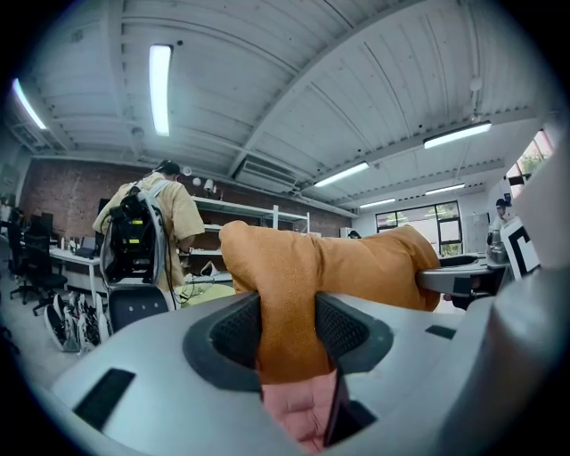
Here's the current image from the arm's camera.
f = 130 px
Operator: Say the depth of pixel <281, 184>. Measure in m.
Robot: It's roughly 2.98 metres from the lens.
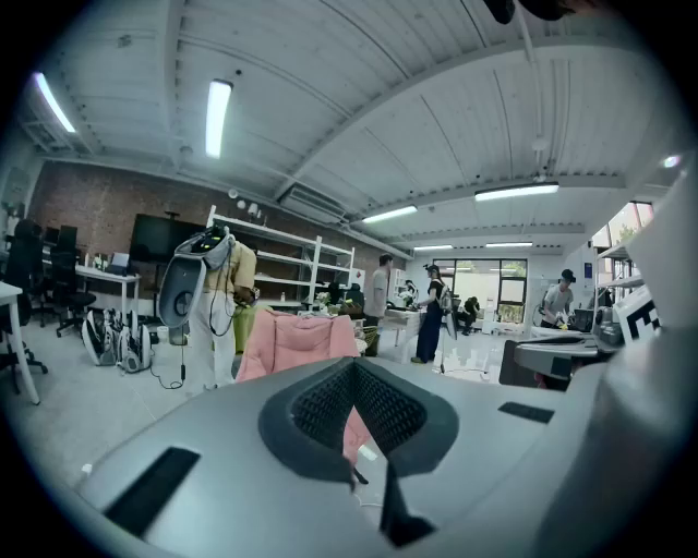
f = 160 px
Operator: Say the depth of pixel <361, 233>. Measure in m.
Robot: It's roughly 4.23 metres from the lens.
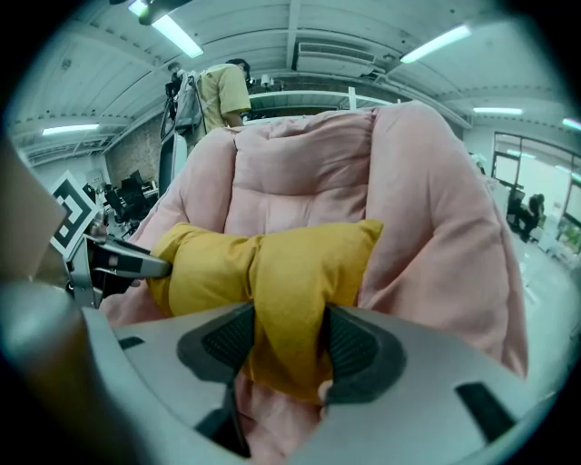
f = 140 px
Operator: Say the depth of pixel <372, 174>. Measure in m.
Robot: It's roughly 0.22 metres from the lens.
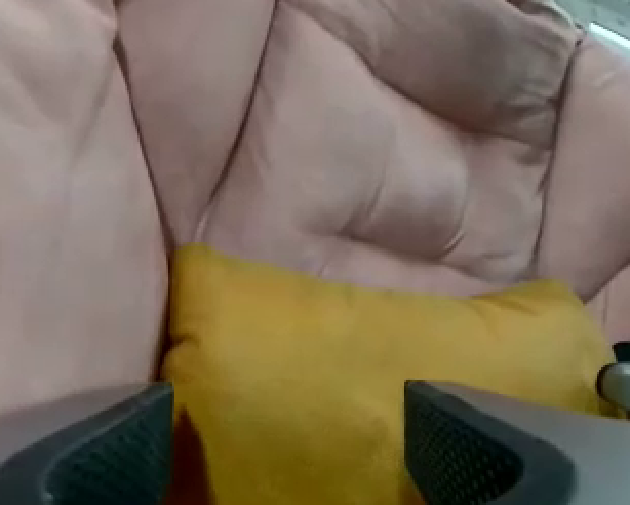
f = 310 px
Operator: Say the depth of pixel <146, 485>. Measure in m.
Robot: It's roughly 0.07 metres from the lens.
